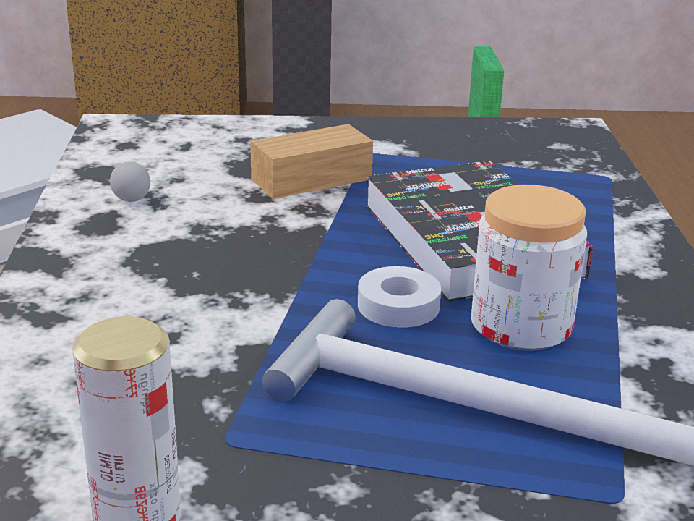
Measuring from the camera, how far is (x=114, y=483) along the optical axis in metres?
0.601

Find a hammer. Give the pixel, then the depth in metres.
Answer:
(466, 388), 0.746 metres

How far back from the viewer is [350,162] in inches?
43.00

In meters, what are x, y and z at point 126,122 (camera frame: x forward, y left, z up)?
(1.248, 0.262, 0.163)

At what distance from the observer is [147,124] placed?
1245 millimetres

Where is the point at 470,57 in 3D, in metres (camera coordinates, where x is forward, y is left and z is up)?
(3.491, -0.411, 0.672)

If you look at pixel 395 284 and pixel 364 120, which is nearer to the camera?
pixel 395 284

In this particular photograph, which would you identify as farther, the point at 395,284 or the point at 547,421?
the point at 395,284

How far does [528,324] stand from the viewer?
0.809 metres

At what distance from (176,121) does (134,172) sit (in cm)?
23.5

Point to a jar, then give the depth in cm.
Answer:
[528,266], 78.6 cm

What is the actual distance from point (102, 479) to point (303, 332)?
0.765ft

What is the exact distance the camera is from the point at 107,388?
570 mm

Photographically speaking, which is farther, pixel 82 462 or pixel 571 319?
pixel 571 319

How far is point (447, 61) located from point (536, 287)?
2.795 metres

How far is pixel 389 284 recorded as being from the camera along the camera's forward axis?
0.890 m

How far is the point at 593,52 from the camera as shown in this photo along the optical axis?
3.480m

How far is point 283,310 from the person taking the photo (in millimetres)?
875

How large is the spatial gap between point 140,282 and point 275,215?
175 millimetres
